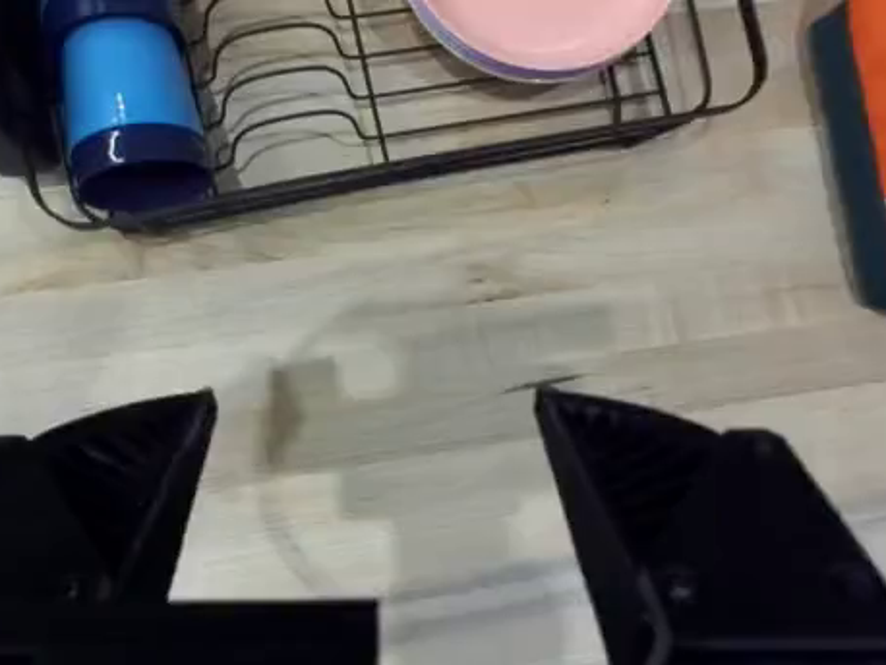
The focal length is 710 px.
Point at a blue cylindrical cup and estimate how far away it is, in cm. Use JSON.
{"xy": [136, 142], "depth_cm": 35.7}
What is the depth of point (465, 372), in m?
0.456
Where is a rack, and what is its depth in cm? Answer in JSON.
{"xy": [347, 109], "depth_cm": 46.2}
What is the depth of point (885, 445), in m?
0.476
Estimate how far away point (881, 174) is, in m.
0.451
